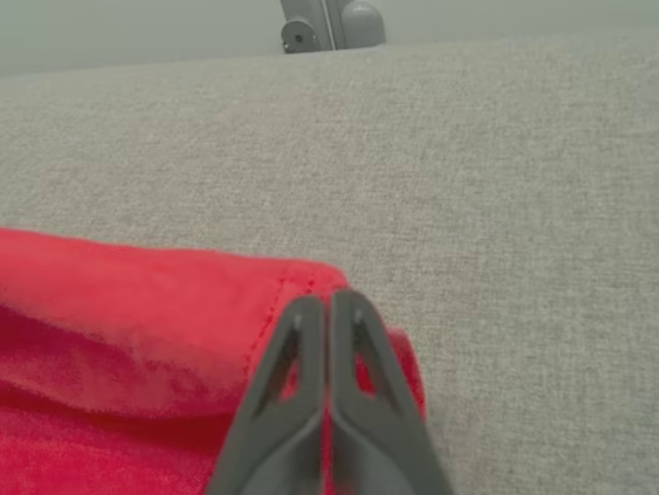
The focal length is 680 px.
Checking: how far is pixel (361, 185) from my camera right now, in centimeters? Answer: about 26.5 centimeters
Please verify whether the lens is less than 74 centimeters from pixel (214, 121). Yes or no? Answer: yes
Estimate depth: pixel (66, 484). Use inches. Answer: about 7.3 inches
